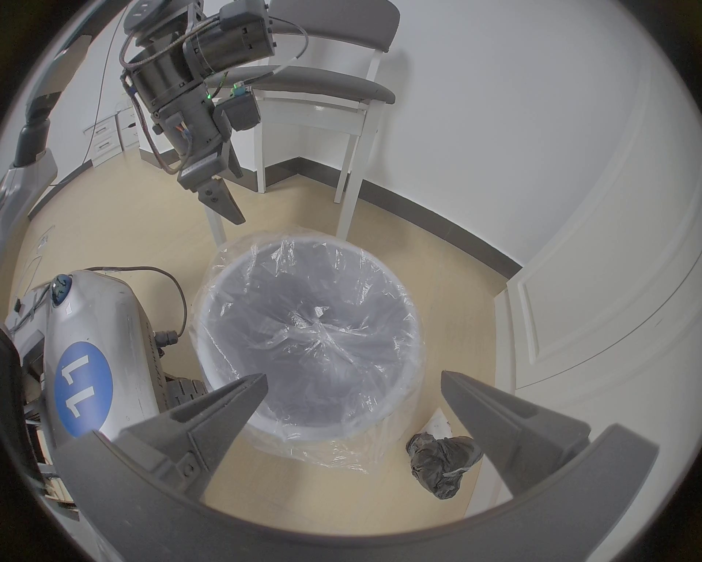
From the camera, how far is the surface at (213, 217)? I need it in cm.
~39 cm
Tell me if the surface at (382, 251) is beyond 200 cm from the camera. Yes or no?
no
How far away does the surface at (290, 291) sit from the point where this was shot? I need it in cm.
~26 cm
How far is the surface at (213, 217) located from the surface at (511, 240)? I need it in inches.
~42 in
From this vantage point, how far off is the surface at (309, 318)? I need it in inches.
~10 in
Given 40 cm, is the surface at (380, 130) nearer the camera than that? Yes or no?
no
